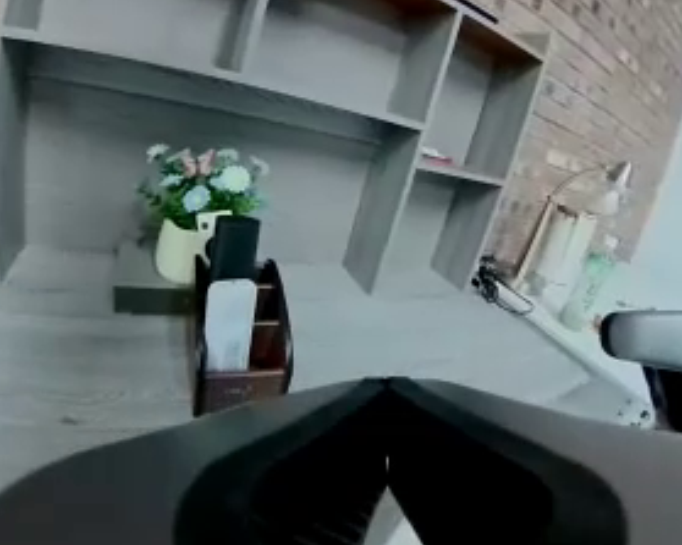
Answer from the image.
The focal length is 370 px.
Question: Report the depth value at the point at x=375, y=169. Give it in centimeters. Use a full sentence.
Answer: The point at x=375, y=169 sits 71.3 centimeters from the camera.

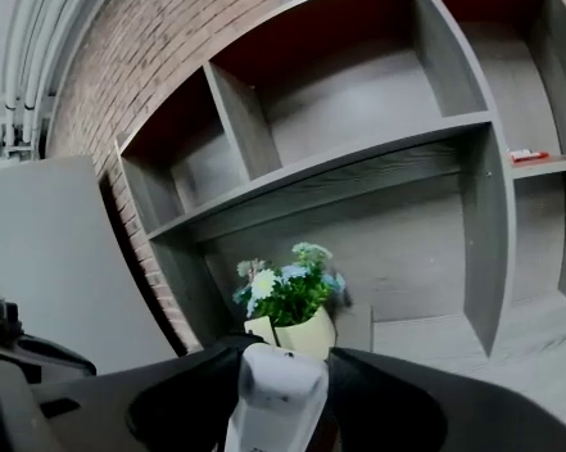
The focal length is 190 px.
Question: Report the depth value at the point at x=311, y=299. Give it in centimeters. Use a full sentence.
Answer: The point at x=311, y=299 sits 27.3 centimeters from the camera.

